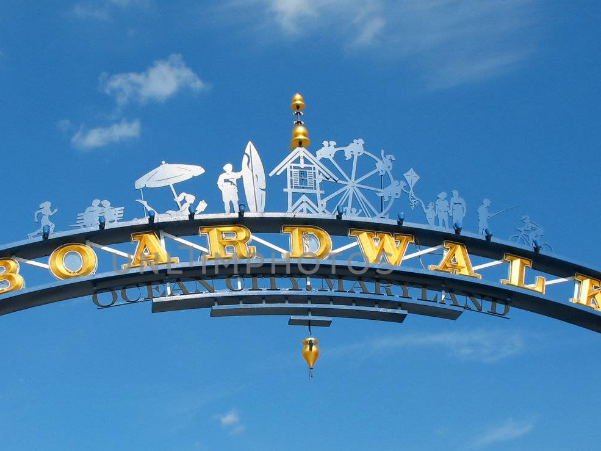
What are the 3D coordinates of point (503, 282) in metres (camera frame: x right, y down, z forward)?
(3.20, 0.91, 16.17)

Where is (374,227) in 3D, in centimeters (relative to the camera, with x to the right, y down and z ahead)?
(118, 4, 1627)

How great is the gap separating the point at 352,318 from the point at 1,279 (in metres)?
5.34

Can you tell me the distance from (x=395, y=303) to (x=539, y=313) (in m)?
2.56

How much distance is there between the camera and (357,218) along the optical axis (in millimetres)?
16139

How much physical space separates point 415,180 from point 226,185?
314cm

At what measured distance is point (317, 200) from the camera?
53.9ft

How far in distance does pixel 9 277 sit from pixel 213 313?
3101 mm

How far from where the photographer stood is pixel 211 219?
15714 millimetres

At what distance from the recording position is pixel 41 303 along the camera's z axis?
15024 millimetres

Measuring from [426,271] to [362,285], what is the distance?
1.00m

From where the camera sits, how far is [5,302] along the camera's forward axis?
576 inches

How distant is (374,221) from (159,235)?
3406 mm

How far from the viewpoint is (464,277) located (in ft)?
52.3

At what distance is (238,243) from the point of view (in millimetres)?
15722

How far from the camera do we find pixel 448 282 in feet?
52.5

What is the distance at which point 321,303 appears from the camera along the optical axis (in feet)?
51.1

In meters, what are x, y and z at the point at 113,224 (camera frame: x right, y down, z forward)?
(-2.86, -0.01, 15.43)
